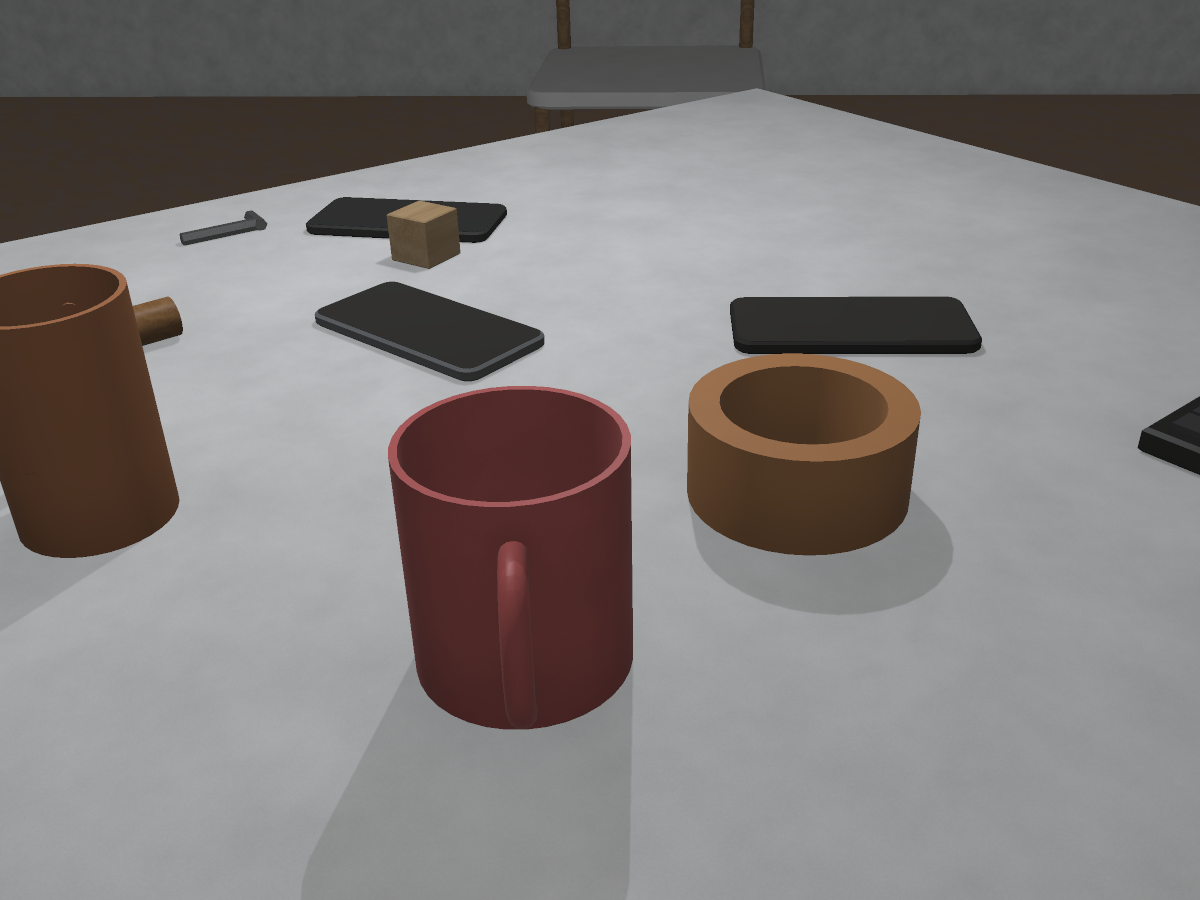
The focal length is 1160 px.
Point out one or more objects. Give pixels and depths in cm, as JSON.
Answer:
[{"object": "phone", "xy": [375, 210], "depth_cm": 90.4}, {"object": "block", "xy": [423, 234], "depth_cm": 80.4}]

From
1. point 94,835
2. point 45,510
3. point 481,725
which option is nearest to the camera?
point 94,835

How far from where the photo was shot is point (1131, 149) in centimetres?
330.1

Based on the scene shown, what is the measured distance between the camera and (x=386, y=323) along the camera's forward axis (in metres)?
0.717

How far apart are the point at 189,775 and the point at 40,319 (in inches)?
9.57

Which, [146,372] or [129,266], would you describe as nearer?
[146,372]

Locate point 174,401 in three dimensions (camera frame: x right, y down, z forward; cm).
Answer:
(-23.8, -2.7, 65.1)

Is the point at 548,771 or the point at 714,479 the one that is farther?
the point at 714,479

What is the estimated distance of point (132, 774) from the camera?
406mm

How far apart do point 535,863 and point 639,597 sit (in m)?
0.141

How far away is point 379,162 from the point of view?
3.364 meters

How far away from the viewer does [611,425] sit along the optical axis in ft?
1.395

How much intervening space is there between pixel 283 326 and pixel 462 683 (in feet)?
1.280

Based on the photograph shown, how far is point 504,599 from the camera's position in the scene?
0.359m

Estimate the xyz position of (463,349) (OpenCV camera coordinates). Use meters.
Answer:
(-0.080, -0.059, 0.682)

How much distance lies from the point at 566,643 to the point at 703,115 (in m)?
0.864

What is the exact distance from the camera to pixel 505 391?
44.3 centimetres

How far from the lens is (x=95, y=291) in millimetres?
529
